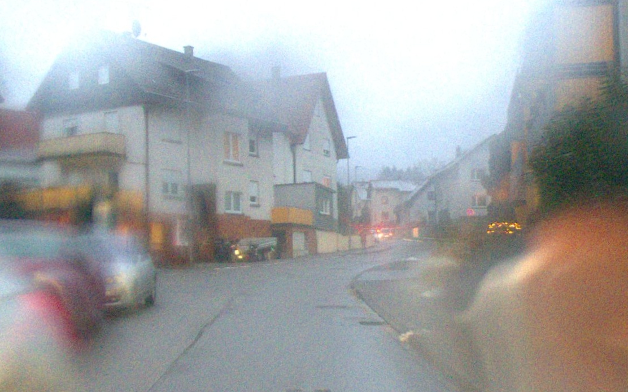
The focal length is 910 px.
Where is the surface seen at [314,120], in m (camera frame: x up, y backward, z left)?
(5.56, -70.99, -0.06)

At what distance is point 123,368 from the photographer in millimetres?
10889

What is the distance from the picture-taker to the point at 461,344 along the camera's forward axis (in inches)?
472

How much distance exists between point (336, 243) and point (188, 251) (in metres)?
24.5

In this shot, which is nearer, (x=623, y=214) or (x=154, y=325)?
(x=623, y=214)

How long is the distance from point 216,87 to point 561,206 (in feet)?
125

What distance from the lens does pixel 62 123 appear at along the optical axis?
50.2m

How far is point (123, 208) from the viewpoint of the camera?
149ft

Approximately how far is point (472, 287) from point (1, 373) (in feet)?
58.0

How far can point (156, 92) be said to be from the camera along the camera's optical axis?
156 feet

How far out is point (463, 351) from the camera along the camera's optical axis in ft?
36.6

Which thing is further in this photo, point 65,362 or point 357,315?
point 357,315

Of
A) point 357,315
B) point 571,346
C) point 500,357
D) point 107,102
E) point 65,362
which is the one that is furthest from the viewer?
point 107,102

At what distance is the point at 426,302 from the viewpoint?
19.6 m

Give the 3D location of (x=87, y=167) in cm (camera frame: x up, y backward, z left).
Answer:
(142, -4879, 1186)

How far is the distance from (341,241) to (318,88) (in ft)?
40.5

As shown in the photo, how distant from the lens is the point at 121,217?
41237mm

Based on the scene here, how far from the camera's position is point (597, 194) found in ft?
39.2

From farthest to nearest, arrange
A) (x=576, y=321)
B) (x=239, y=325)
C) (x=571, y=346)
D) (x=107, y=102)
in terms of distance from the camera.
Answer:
(x=107, y=102)
(x=239, y=325)
(x=576, y=321)
(x=571, y=346)

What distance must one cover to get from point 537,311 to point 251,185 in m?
36.5

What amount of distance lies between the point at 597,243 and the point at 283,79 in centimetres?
6197

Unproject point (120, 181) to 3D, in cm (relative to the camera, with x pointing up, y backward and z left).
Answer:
(71, -4750, 991)

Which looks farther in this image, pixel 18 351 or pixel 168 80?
pixel 168 80
